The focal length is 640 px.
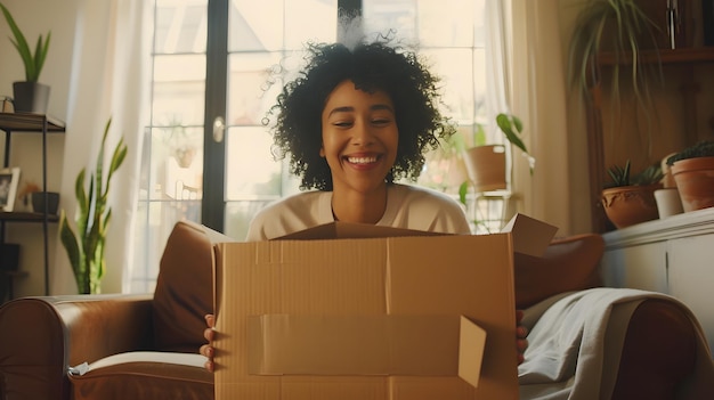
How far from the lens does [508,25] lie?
3.11 meters

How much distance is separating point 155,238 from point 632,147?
2347 millimetres

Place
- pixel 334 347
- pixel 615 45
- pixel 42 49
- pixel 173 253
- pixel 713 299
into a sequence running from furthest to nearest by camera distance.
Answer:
pixel 42 49, pixel 615 45, pixel 173 253, pixel 713 299, pixel 334 347

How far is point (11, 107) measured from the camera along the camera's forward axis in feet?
10.0

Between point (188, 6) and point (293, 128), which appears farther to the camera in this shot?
point (188, 6)

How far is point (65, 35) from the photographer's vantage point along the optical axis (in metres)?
3.40

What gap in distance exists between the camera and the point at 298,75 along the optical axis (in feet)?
5.97

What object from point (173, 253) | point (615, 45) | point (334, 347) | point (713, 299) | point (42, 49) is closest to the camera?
point (334, 347)

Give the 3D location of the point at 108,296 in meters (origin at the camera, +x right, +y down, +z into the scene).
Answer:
(-0.67, 0.26, 1.74)

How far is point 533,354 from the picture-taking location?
1.62m

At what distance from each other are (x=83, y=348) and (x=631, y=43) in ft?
8.00

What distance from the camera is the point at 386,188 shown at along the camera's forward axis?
5.26 feet

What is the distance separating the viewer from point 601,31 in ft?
9.24

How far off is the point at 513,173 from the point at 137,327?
1.85 meters

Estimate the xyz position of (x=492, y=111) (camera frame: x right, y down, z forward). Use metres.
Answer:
(0.64, -0.42, 3.06)

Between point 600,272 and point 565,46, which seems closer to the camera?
point 600,272

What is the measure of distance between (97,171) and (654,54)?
100 inches

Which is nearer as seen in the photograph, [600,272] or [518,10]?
[600,272]

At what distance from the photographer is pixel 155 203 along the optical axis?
3295 mm

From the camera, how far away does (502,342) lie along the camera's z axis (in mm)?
810

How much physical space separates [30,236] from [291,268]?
9.60 ft

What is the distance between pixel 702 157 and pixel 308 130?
1060mm

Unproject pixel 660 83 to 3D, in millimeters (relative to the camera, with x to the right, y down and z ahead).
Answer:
(1417, -542, 2998)
